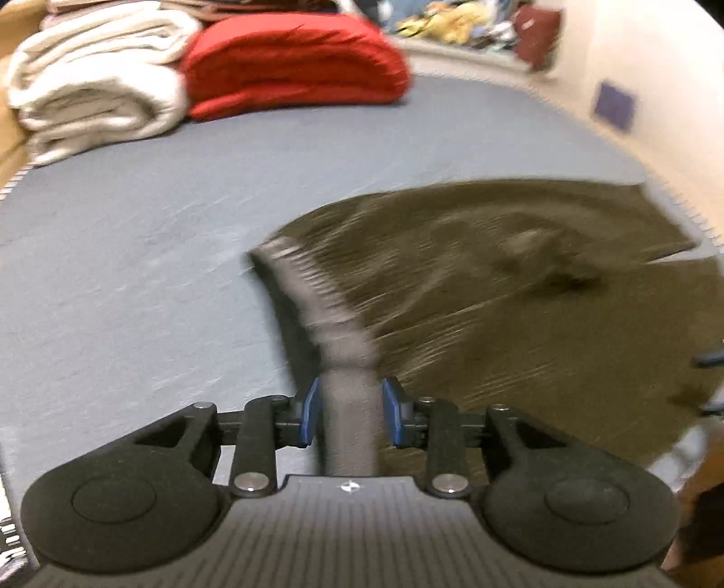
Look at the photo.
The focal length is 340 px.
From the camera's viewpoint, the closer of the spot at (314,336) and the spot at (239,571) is the spot at (239,571).
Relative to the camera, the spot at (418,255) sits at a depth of 34.0 centimetres.
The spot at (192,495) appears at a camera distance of 5.3 centimetres.
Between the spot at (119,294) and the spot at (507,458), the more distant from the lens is the spot at (119,294).
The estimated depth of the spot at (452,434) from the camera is 8.0 centimetres.
